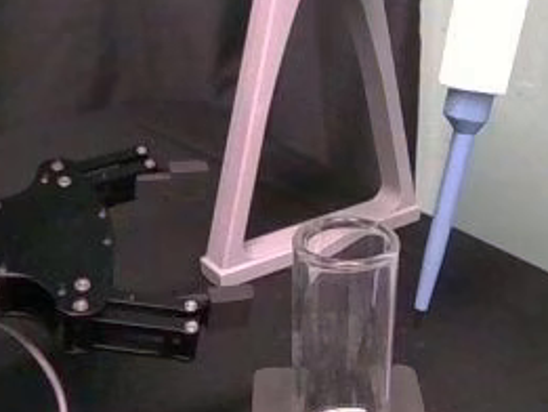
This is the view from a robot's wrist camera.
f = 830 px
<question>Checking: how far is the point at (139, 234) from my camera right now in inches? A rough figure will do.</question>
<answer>23 inches</answer>
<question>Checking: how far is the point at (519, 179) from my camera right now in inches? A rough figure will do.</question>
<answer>36 inches</answer>
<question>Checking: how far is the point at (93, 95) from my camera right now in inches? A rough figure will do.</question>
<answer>31 inches</answer>
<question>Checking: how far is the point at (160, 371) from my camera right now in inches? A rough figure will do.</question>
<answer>18 inches</answer>
